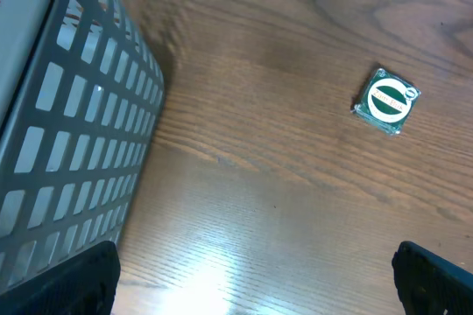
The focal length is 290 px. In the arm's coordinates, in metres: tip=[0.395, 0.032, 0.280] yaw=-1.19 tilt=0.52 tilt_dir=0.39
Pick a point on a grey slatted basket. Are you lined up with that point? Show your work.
Grey slatted basket: pixel (53, 187)
Spot straight below the gripper: (253, 197)
Offset right in the picture ≈ -0.131 m
Offset up in the picture ≈ 0.018 m
Picture right, in the arm's axes = (cos(yaw), sin(yaw)) = (cos(-1.19), sin(-1.19)) = (0.372, -0.928)
Picture up, in the arm's axes = (-sin(yaw), cos(yaw)) = (0.928, 0.372)
Move = offset right * picture right + offset up * picture up = -0.131 * (0.372, -0.928) + 0.018 * (0.928, 0.372) = (-0.032, 0.128) m
Target = tip + move = (0.395, 0.032) + (-0.032, 0.128) = (0.363, 0.160) m
Distance to move = sqrt((-0.032)^2 + 0.128^2) = 0.132 m
Lined up (within 0.02 m)? 0.132 >= 0.02, so no
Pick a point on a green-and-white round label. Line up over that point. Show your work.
Green-and-white round label: pixel (390, 95)
Spot straight below the gripper: (253, 197)
Offset right in the picture ≈ 0.172 m
Offset up in the picture ≈ 0.131 m
Picture right, in the arm's axes = (cos(yaw), sin(yaw)) = (cos(-1.19), sin(-1.19)) = (0.372, -0.928)
Picture up, in the arm's axes = (-sin(yaw), cos(yaw)) = (0.928, 0.372)
Move = offset right * picture right + offset up * picture up = 0.172 * (0.372, -0.928) + 0.131 * (0.928, 0.372) = (0.186, -0.111) m
Target = tip + move = (0.395, 0.032) + (0.186, -0.111) = (0.581, -0.079) m
Distance to move = sqrt(0.186^2 + (-0.111)^2) = 0.217 m
Lined up already (within 0.02 m)? 0.217 >= 0.02, so no
